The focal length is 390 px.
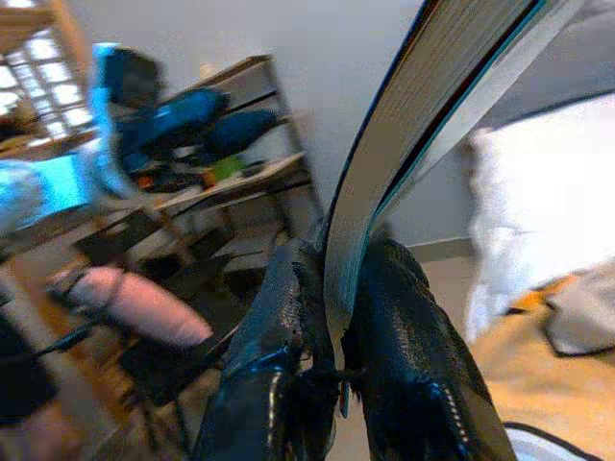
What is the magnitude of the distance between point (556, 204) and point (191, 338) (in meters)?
0.871

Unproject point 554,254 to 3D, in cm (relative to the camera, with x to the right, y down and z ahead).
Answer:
(32.2, 3.3, 50.7)

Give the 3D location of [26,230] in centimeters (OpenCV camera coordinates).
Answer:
(-22.1, 0.2, 30.9)

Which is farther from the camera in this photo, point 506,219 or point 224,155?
point 506,219

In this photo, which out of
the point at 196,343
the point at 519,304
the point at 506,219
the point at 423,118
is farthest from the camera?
the point at 196,343

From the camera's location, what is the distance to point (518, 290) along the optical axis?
48.5 centimetres

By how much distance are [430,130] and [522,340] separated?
34.4 cm

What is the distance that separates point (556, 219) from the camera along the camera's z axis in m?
0.590

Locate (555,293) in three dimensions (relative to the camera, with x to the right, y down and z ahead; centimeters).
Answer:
(22.0, 5.7, 34.5)

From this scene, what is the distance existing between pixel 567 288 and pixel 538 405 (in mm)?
103

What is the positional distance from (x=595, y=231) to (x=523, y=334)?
0.895ft

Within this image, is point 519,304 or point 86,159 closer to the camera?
point 86,159

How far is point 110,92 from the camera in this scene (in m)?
0.287

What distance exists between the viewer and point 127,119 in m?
0.269

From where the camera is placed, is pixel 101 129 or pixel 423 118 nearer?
pixel 423 118

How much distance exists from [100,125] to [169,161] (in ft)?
0.196

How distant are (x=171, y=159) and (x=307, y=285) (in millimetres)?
237

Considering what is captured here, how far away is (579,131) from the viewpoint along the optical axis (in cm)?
89.8

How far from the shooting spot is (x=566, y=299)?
1.080 feet

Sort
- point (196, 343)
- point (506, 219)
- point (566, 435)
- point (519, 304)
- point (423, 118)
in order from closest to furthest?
point (423, 118) → point (566, 435) → point (519, 304) → point (506, 219) → point (196, 343)

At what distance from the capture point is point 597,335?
11.57 inches

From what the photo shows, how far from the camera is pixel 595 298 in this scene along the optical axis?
31.2 centimetres

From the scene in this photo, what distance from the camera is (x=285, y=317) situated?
62 mm
